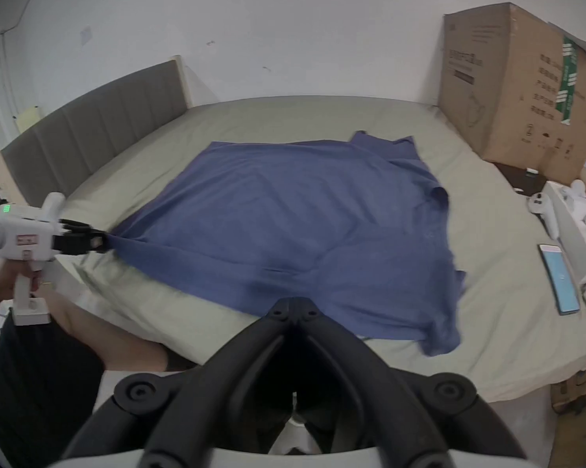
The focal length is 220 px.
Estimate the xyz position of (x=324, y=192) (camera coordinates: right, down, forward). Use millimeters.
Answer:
(63, -84, 442)

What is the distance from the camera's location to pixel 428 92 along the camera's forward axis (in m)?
0.85

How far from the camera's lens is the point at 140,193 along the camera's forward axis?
20.42 inches

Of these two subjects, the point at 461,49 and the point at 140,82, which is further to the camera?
the point at 140,82

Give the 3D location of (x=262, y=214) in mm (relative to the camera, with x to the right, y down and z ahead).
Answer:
(-57, -36, 413)

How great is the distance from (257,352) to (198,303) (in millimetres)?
263

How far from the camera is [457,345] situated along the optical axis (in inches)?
8.23

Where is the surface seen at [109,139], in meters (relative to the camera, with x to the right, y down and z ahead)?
(-0.875, -0.419, 0.759)

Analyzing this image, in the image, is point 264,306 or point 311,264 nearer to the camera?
point 264,306

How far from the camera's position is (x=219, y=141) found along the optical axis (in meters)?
0.69

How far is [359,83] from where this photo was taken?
936 mm

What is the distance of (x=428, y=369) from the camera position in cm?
20.5

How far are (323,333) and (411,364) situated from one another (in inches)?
8.69

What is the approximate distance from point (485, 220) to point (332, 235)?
1.075 feet

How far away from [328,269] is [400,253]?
11.8cm

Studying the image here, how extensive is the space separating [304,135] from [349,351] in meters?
0.67

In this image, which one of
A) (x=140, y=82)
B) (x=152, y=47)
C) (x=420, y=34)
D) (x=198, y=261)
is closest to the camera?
(x=198, y=261)

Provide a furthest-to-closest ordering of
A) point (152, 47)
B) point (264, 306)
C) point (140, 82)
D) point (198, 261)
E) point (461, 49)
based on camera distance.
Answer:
point (152, 47), point (140, 82), point (461, 49), point (198, 261), point (264, 306)

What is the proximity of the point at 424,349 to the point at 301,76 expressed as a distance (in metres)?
1.24

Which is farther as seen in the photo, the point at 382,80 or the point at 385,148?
the point at 382,80

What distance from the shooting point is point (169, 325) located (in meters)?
0.28

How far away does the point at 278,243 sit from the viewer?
362 mm

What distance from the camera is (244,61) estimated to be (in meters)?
0.98
